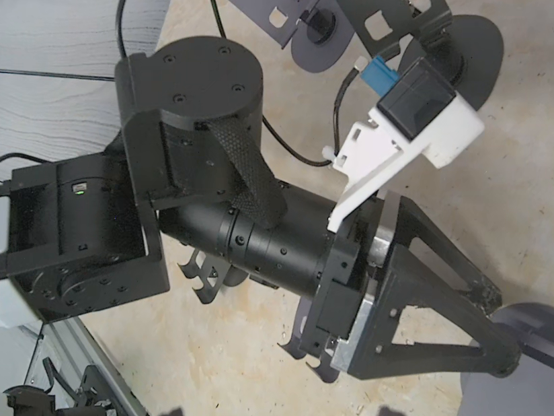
Looking through the camera, point (518, 202) is about 0.28 meters away.
The nearly flat phone stand located at (547, 408) is at a depth of 0.24 meters.
Point (182, 198) is at a depth of 0.23 meters.
Relative to the camera, point (467, 3) sits at a depth of 0.33 meters.
Point (228, 281) appears at a camera distance of 0.46 meters.
